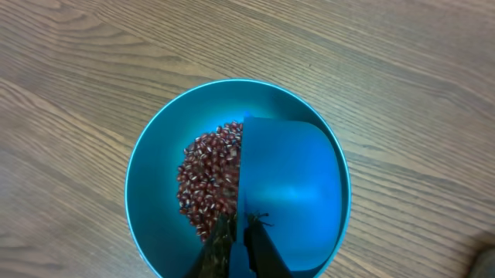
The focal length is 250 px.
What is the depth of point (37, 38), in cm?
32.6
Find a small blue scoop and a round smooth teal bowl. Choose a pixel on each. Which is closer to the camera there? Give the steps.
Small blue scoop: at (289, 184), depth ≈ 10.5 cm
Round smooth teal bowl: at (215, 103), depth ≈ 22.0 cm
Depths: 10.5 < 22.0
Answer: small blue scoop
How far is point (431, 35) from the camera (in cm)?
28.7
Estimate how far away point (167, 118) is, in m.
0.203
